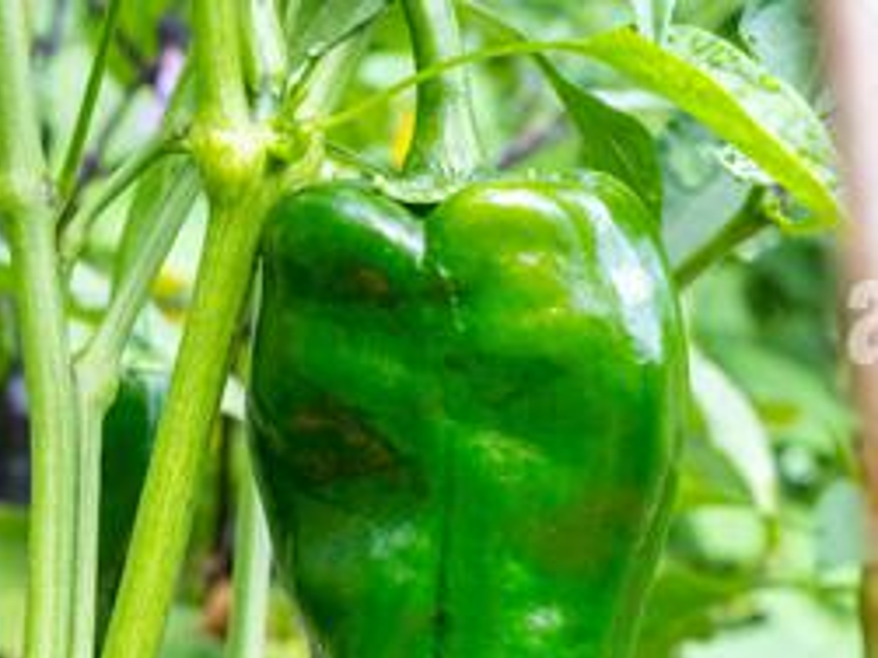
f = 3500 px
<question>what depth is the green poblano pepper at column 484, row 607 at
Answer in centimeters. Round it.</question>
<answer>40cm.</answer>
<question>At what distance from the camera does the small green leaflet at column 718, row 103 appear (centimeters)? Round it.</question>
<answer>37cm.</answer>
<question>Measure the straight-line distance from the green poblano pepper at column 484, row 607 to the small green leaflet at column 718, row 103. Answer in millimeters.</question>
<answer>65mm.</answer>
